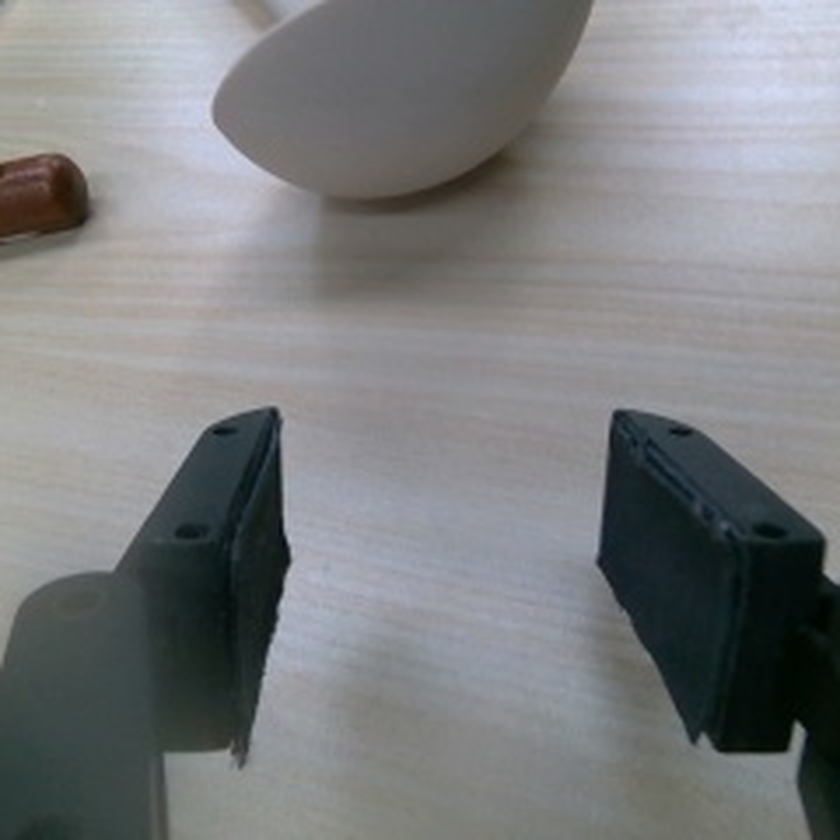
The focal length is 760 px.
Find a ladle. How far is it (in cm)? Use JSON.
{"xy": [407, 89], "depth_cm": 13.7}
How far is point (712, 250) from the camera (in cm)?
15.4
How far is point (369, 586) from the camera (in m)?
0.132
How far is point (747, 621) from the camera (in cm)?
7.0
